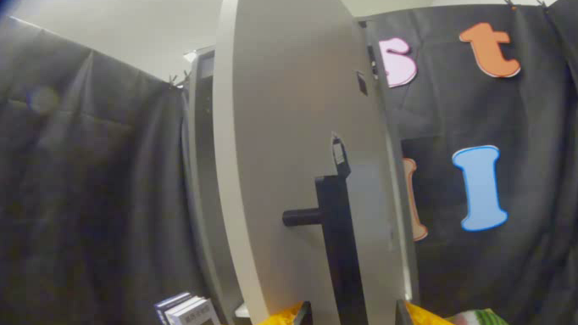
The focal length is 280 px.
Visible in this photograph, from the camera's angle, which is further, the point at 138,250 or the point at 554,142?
the point at 138,250

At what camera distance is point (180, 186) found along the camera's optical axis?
3.635ft

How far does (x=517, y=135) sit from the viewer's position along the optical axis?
599 mm

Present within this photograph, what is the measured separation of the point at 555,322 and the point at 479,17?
1.30 meters

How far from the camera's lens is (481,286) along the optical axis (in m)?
0.63

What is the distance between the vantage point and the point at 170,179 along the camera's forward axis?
1078mm

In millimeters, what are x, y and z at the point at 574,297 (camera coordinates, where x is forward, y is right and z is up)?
(446, 948, -512)

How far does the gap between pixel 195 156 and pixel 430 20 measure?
0.84 meters

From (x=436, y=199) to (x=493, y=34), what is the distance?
66.0 cm

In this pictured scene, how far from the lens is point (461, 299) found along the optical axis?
0.66 meters

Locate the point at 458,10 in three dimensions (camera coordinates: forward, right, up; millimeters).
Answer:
(680, 510, 625)

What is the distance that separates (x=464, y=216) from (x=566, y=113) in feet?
1.67

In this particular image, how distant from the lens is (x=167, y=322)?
603mm

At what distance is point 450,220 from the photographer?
2.294 feet

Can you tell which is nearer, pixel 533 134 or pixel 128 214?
pixel 533 134

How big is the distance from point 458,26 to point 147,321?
5.258ft

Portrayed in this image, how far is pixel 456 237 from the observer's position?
687mm

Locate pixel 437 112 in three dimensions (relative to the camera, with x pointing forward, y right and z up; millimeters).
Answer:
(723, 424, 182)

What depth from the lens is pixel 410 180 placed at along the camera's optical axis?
765 millimetres

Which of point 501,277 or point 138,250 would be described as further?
point 138,250

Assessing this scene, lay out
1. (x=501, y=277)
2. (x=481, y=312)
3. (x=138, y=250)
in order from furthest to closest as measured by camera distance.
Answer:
(x=138, y=250) → (x=501, y=277) → (x=481, y=312)

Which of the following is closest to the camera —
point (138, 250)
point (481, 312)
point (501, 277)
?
point (481, 312)

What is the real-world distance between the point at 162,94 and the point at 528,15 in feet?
4.75
